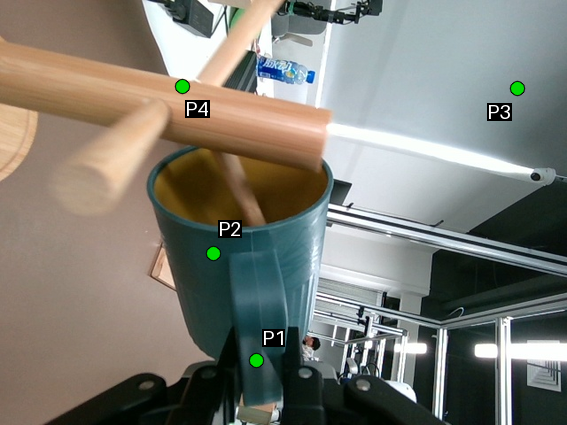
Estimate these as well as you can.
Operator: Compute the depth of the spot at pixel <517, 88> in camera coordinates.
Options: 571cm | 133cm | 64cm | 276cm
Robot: 276cm
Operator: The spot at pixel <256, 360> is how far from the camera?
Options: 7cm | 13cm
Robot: 13cm
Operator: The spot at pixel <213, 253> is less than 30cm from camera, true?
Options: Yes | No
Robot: Yes
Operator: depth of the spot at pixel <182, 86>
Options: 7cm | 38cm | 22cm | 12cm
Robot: 12cm
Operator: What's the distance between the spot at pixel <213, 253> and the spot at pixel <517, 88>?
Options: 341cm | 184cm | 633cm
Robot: 341cm
